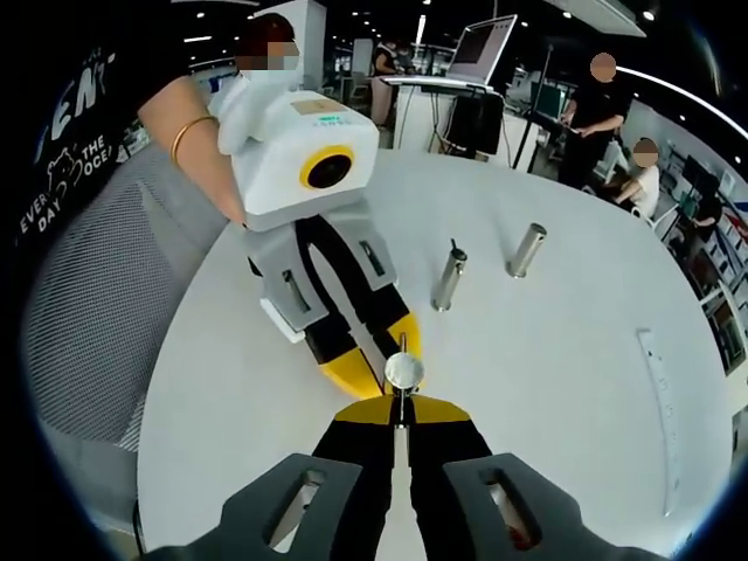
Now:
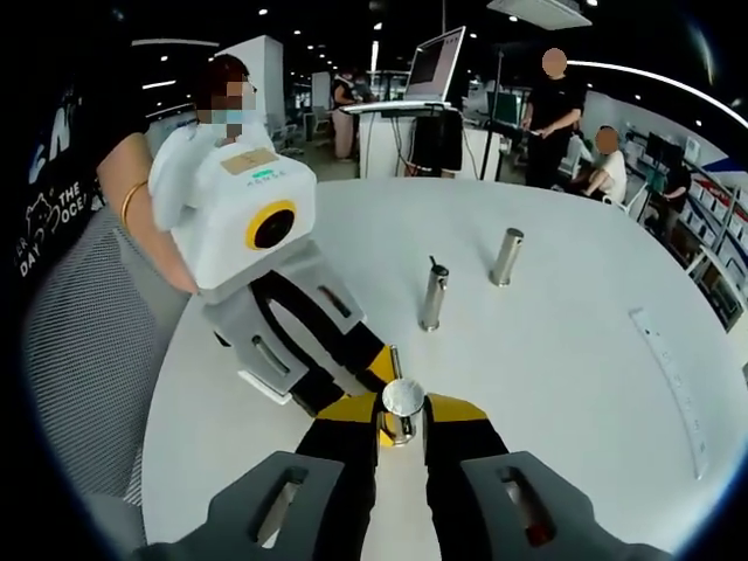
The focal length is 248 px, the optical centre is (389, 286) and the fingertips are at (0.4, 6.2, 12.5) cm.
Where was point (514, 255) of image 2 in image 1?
[534, 251]
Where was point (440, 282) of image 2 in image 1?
[457, 266]
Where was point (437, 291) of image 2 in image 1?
[453, 274]
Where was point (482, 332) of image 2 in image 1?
[491, 321]
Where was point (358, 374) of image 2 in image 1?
[375, 335]
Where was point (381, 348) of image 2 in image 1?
[405, 314]
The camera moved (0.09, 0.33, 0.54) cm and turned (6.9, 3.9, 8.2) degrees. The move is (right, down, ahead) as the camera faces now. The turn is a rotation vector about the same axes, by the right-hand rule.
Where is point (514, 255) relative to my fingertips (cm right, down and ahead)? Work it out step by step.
Match in image 1: (534, 251)
Lens distortion: too large to triangulate
Depth by eye ≈ 23.2 cm
Right of the camera ≈ 12.9 cm
Down from the camera ≈ -3.2 cm
Offset = (right, down, depth) − fingertips = (12.9, -3.2, 23.2) − (0.4, 6.2, 12.5) = (12.5, -9.4, 10.7) cm
Between the fingers? no
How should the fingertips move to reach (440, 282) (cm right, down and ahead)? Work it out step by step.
Match in image 1: (457, 266)
Lens distortion: small
Without the rotation = (457, 266) rotated by (-6.9, -3.9, -8.2) degrees = (438, 288)
Disparity in y = 288 − 282 = 6 px, too small to triangulate
Depth by eye ≈ 17.3 cm
Right of the camera = (x − centre x) × depth / focal length = (440 − 389) × 17.3 / 248 = 3.6 cm
Down from the camera = (y − centre y) × depth / focal length = (282 − 286) × 17.3 / 248 = -0.3 cm
Offset = (right, down, depth) − fingertips = (3.6, -0.3, 17.3) − (0.4, 6.2, 12.5) = (3.2, -6.5, 4.8) cm
Between the fingers? no
